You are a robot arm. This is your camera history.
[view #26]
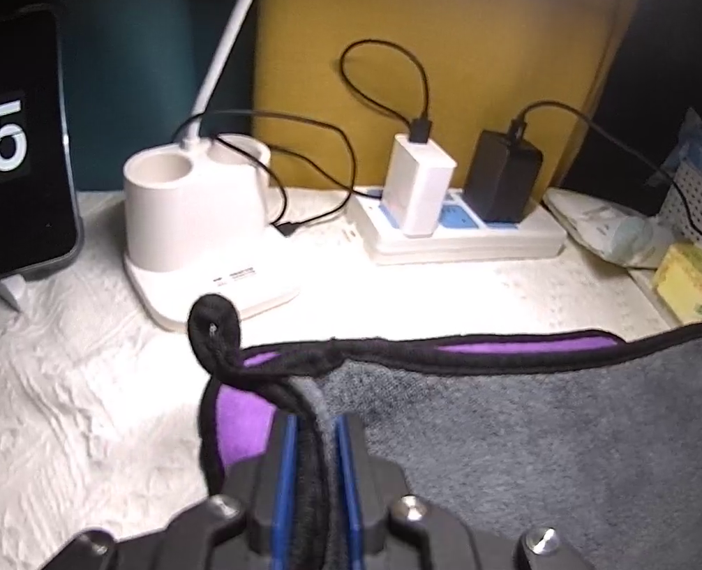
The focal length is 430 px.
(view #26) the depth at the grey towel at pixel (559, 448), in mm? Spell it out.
One hundred twenty-nine millimetres.
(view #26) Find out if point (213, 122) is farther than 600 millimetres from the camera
No.
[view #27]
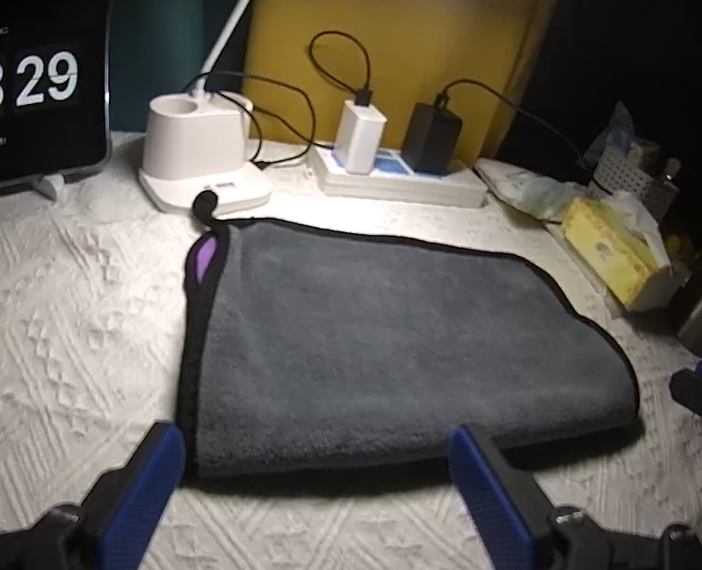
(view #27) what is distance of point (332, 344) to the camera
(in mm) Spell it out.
Two hundred forty-three millimetres.
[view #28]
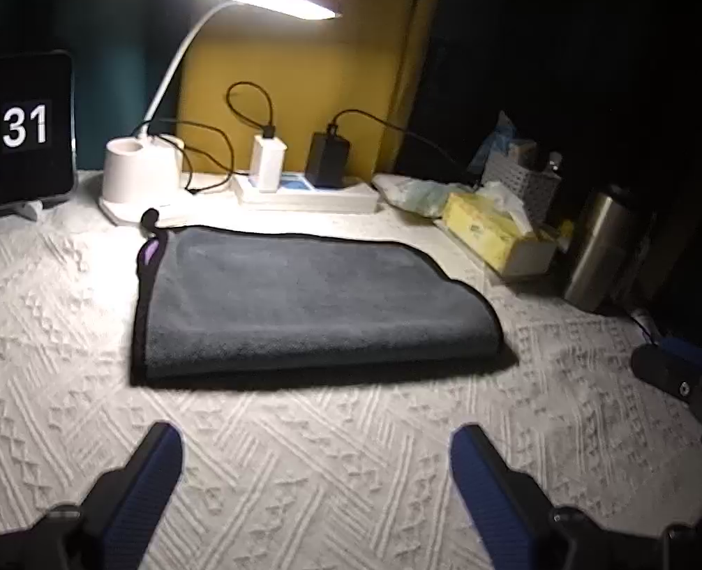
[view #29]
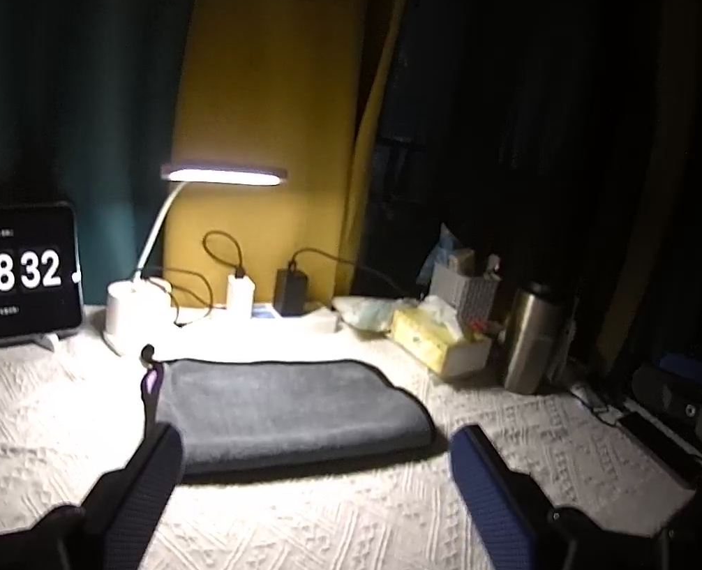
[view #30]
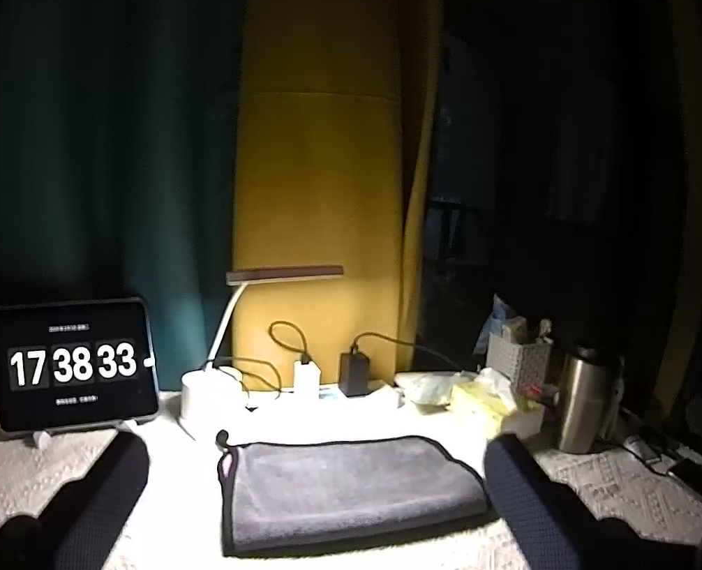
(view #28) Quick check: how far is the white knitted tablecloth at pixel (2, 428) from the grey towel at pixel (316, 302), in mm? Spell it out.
Two hundred sixty millimetres.
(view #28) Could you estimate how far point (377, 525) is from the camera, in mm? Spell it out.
Two hundred twelve millimetres.
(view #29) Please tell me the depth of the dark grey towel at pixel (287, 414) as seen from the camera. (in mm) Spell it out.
Four hundred forty-nine millimetres.
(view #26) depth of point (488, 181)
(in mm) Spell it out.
Three hundred twenty-four millimetres.
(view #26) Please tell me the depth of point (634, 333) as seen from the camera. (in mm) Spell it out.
Three hundred six millimetres.
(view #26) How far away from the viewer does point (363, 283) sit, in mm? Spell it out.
Two hundred eighty-seven millimetres.
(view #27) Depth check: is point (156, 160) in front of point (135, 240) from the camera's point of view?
No.
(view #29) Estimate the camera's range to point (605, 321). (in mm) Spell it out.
One thousand one hundred seventy-nine millimetres.
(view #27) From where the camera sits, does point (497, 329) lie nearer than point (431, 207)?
Yes.
